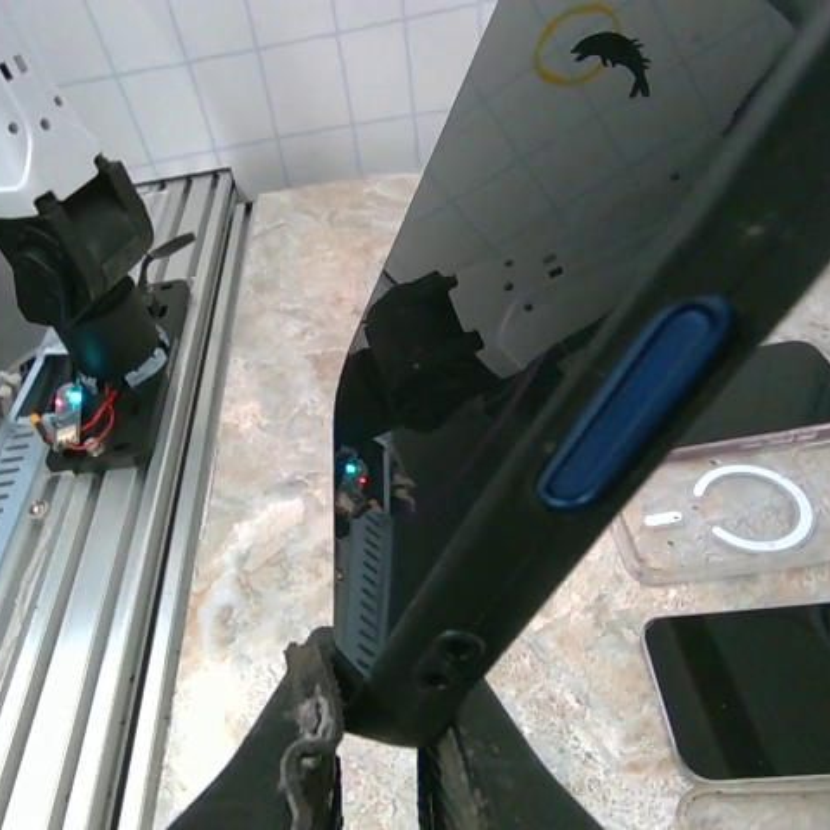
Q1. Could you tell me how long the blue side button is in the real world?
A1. 0.8 inches

